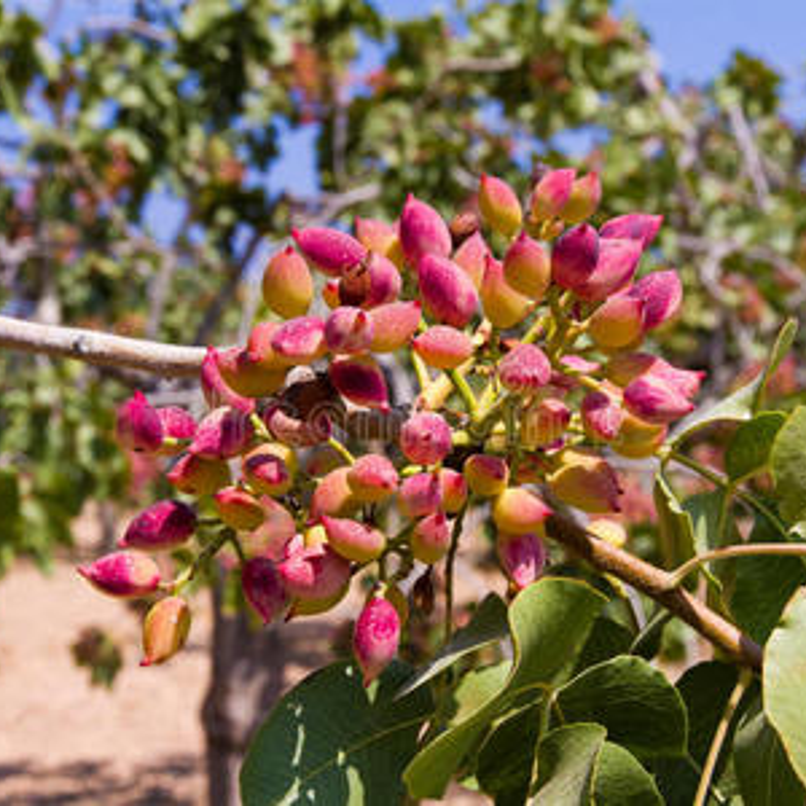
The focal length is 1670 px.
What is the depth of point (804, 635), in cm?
34.6
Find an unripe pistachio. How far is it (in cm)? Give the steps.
Position in the image: (377, 638)
Edges: (369, 683), (382, 597)
Apparent span = sqrt((382 - 369)**2 + (683 - 597)**2) = 87 px
Physical span ~ 2.0 cm
Depth = focal length * physical span / apparent span = 1670 * 2.0 / 87 = 38.4 cm
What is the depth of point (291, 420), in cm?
39.0
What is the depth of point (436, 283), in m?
0.398
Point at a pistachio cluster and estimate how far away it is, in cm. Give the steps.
Position in the image: (431, 455)
Edges: (103, 589), (673, 272)
Apparent span = sqrt((673 - 103)**2 + (589 - 272)**2) = 652 px
Physical span ~ 15.5 cm
Depth = focal length * physical span / apparent span = 1670 * 15.5 / 652 = 39.7 cm
